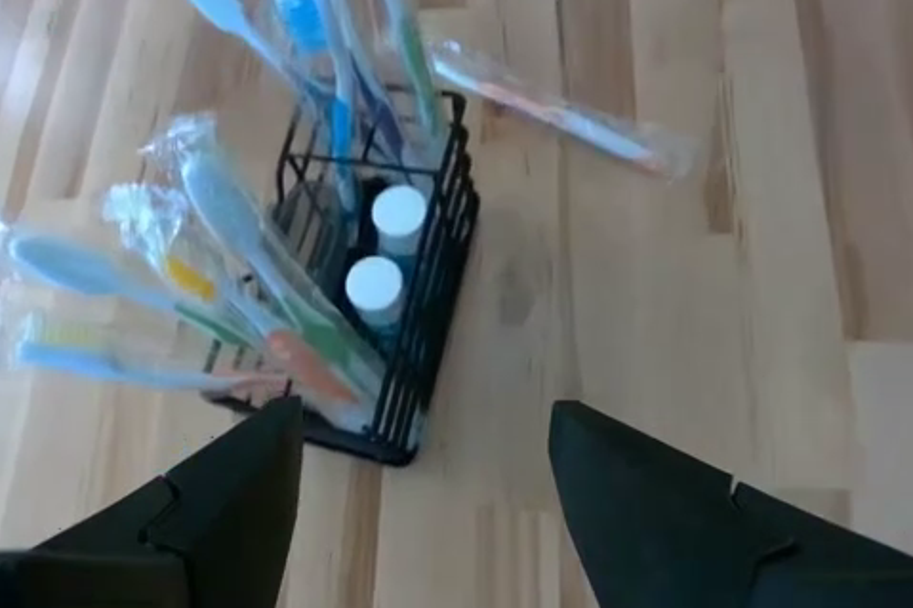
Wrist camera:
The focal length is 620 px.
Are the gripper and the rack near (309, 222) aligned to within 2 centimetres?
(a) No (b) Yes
a
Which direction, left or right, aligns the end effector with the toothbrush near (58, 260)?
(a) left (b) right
a
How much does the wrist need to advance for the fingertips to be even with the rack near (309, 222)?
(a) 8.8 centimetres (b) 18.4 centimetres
b
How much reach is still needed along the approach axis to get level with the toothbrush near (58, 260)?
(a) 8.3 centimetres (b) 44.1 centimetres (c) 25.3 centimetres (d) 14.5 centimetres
a
